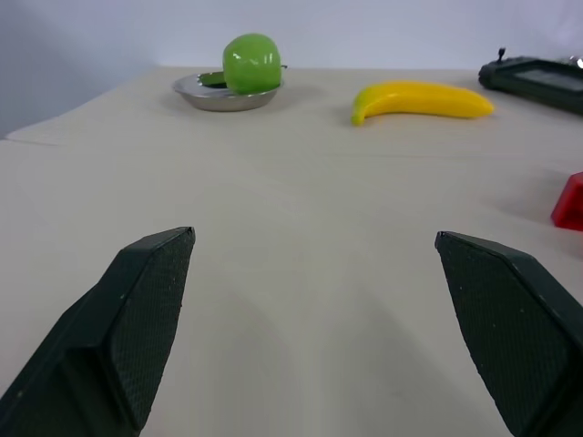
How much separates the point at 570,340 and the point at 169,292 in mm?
78

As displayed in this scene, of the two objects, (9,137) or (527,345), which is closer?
(527,345)

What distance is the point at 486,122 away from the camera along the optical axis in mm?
423

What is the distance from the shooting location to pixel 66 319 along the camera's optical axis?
0.199 ft

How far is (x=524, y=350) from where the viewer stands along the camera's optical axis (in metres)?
0.065

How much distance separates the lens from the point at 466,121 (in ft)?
1.387

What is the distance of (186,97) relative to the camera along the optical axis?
469 millimetres

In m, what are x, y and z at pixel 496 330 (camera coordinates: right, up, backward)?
(0.042, -0.023, -0.073)

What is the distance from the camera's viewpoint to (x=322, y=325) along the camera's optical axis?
0.541 ft

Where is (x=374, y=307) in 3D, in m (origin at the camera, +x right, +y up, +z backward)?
(0.040, -0.042, -0.173)

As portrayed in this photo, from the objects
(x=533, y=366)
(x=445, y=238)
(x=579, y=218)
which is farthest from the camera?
(x=579, y=218)

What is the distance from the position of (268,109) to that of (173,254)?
417 millimetres

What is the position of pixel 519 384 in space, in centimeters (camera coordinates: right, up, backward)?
(4.2, -3.1, -6.6)

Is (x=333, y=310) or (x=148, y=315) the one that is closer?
(x=148, y=315)

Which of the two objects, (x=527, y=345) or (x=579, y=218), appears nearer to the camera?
(x=527, y=345)

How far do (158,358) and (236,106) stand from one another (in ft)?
1.379

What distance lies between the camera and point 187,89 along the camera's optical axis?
0.496 meters

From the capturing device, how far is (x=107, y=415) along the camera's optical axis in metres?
0.062

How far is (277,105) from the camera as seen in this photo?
0.490 metres

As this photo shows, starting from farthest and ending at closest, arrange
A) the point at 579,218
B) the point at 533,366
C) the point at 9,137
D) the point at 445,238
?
1. the point at 9,137
2. the point at 579,218
3. the point at 445,238
4. the point at 533,366

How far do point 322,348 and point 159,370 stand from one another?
91mm

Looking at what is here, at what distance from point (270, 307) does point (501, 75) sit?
1.770ft

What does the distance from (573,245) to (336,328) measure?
0.579 ft
